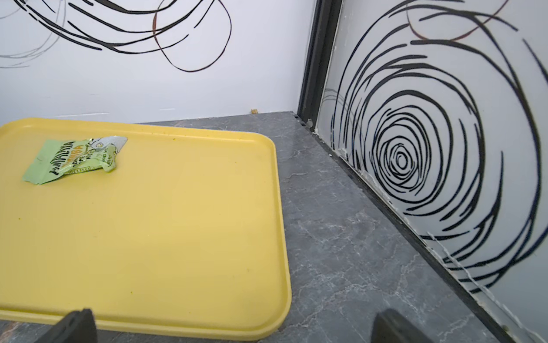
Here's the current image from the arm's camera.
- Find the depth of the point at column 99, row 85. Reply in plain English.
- Estimated at 42.1 cm.
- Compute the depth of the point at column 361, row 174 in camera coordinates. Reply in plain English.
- 47.0 cm, roughly.
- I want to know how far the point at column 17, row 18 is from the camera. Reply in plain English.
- Maybe 34.5 cm.
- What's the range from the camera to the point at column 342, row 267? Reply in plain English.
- 27.1 cm.
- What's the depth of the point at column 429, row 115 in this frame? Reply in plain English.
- Close to 35.2 cm.
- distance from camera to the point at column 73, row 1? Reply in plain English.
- Its depth is about 36.1 cm.
